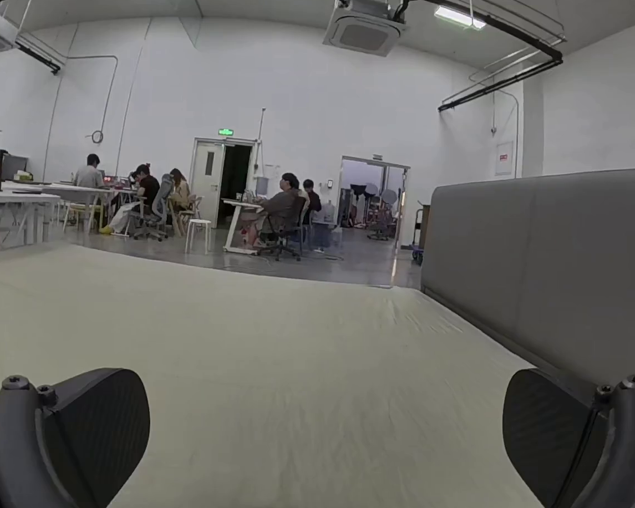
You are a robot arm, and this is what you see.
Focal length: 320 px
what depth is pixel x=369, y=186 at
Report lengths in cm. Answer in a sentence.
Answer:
The camera sees pixel x=369, y=186 at a depth of 758.5 cm.
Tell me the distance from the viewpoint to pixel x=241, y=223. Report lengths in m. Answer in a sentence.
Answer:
The camera sees pixel x=241, y=223 at a depth of 4.566 m.
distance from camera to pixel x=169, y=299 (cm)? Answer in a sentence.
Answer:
Looking through the camera, pixel x=169, y=299 is about 93.5 cm away.
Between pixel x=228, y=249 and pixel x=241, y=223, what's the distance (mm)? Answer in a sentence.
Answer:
Taking depth into account, pixel x=228, y=249 and pixel x=241, y=223 are 430 mm apart.
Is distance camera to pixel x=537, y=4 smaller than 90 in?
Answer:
nope
